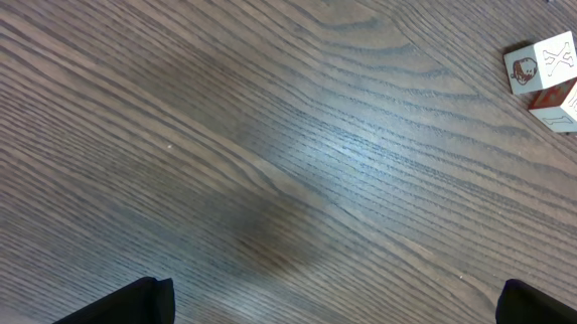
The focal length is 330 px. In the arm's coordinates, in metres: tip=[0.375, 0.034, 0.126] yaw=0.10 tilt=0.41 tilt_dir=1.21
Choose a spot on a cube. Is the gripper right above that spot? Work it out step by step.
Cube: at (542, 65)
Where the gripper would land: (286, 212)
Offset right in the image ≈ 0.167 m
Offset up in the image ≈ 0.100 m
Image right, in the arm's axes = (cos(yaw), sin(yaw)) = (cos(0.10), sin(0.10)) = (0.995, 0.100)
Image up, in the arm's axes = (-sin(yaw), cos(yaw)) = (-0.100, 0.995)
Move = offset right × image right + offset up × image up = 0.167 × (0.995, 0.100) + 0.100 × (-0.100, 0.995) = (0.156, 0.116) m
New position = tip + move = (0.375, 0.034) + (0.156, 0.116) = (0.531, 0.150) m
Length of the move = √(0.156² + 0.116²) = 0.194 m
Lined up (within 0.02 m)? 0.194 ≥ 0.02, so no
